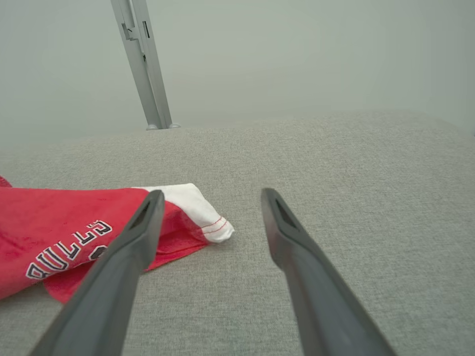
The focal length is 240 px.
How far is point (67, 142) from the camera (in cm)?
41.6
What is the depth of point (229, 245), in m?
0.204
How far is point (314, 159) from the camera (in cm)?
28.5
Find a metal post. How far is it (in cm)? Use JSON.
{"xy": [141, 64], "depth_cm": 62.3}
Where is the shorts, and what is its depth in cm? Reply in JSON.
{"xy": [10, 238], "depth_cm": 19.6}
